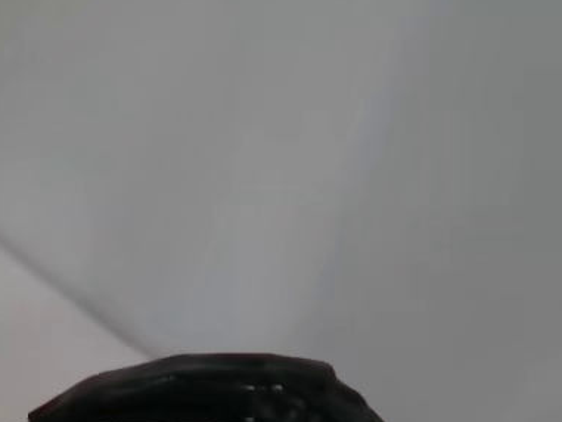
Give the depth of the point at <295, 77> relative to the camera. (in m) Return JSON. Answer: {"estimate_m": 0.492}
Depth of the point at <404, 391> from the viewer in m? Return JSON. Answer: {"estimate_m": 0.462}
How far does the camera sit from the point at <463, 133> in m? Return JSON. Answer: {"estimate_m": 0.432}
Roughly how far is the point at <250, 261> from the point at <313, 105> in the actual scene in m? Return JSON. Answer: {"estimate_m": 0.100}
